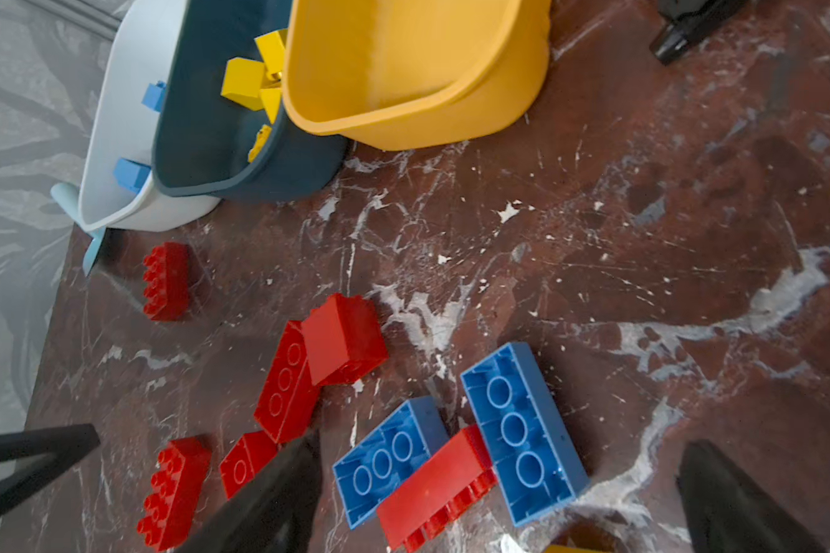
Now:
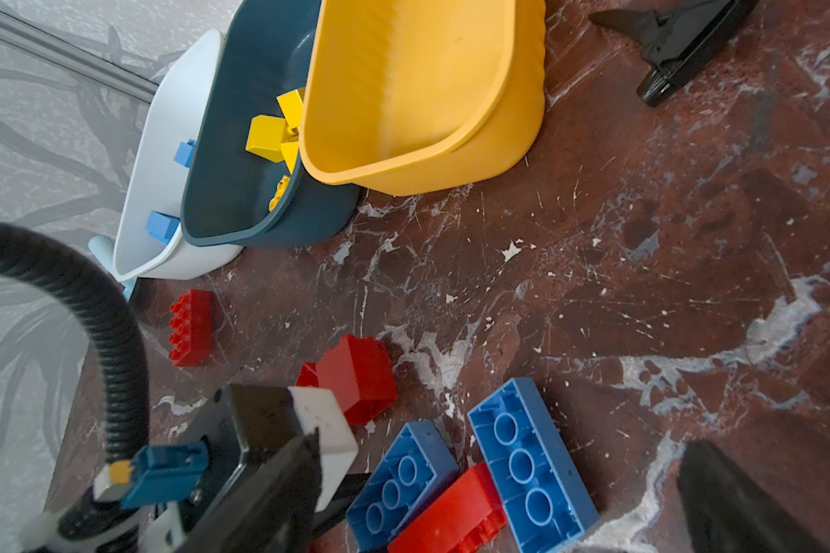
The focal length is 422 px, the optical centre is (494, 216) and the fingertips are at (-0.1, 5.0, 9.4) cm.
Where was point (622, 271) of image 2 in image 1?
[625, 237]
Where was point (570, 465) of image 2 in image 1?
[562, 430]
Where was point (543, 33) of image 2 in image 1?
out of view
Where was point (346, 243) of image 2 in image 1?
[332, 199]
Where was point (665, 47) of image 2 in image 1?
[683, 0]
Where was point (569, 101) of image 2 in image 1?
[575, 55]
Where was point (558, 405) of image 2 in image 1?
[553, 369]
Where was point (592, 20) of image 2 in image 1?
out of view
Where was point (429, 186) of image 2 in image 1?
[421, 141]
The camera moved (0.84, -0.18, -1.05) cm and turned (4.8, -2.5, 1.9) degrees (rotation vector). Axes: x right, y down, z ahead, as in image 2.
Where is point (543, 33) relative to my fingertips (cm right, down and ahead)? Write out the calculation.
Same point in image 1: out of view, so can't triangulate
Depth by eye: about 25.7 cm
Right of the camera: about 3.0 cm
Down from the camera: about -10.5 cm
From the fingertips = (right, down, depth) - fingertips = (3.0, -10.5, 25.7) - (-0.1, 5.0, 9.4) = (3.1, -15.5, 16.3) cm
Is that point where the fingertips would close? no
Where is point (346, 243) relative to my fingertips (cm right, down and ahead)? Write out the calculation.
Same point in image 1: (332, 199)
Lens distortion: small
Corrected for the turn = (332, 199) rotated by (-4.8, 2.5, -1.9) degrees = (353, 239)
Parallax in x = 353 - 346 = 7 px, too small to triangulate
Depth by eye: about 33.3 cm
Right of the camera: about -11.6 cm
Down from the camera: about 2.0 cm
From the fingertips = (right, down, depth) - fingertips = (-11.6, 2.0, 33.3) - (-0.1, 5.0, 9.4) = (-11.5, -3.0, 23.9) cm
Is that point where the fingertips would close? no
